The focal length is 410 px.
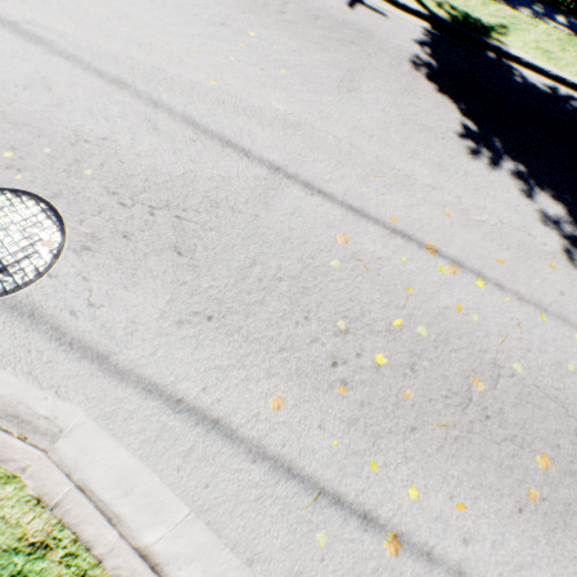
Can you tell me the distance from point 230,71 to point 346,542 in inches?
210

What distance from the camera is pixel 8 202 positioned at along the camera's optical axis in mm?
3596

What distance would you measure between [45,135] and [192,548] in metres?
3.95

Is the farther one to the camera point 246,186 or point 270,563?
point 246,186

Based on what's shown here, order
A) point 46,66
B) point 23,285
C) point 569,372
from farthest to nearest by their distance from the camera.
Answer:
point 46,66, point 569,372, point 23,285

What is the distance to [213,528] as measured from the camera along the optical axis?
287cm

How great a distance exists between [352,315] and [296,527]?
5.73ft

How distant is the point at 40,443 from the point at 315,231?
2945mm

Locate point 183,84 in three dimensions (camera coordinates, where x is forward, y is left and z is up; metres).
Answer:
(4.92, 1.34, 2.59)

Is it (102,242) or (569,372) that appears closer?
(102,242)

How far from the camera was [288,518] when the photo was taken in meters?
3.01

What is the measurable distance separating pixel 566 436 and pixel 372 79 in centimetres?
510

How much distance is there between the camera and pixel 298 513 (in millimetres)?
3037

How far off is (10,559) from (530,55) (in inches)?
386

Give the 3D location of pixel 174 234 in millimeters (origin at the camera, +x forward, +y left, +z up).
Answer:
(3883, 1104, 531)

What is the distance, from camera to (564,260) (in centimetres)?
498

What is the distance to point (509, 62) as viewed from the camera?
7349 millimetres

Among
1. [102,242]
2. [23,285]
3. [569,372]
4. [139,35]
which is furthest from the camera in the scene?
[139,35]

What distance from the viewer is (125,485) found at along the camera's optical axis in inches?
112

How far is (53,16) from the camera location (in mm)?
4977

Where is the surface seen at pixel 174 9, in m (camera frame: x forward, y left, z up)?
(5.67, 1.70, 4.14)

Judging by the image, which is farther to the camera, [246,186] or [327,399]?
[246,186]

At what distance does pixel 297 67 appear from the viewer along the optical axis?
5692mm
